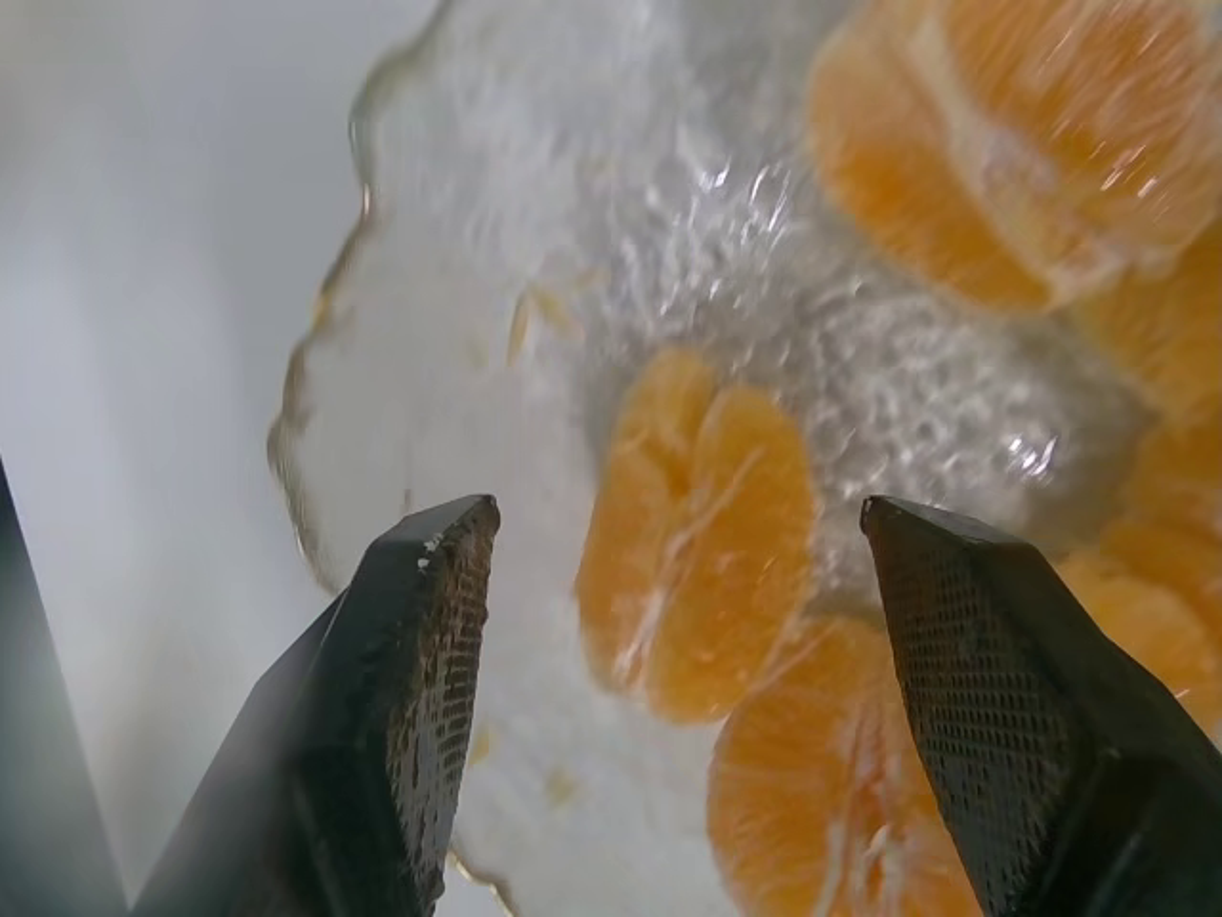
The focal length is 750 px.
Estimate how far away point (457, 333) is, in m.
0.168
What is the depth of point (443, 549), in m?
0.079
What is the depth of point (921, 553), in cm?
8.7
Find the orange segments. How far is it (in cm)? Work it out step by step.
Position in the image: (699, 547)
Edges: (658, 714), (744, 385)
Size in pixels = √((744 − 658)² + (714 − 385)²) = 340 px
Physical size ≈ 6.3 cm
Depth = focal length × physical size ÷ size in pixels = 750 × 6.3 ÷ 340 = 13.9 cm
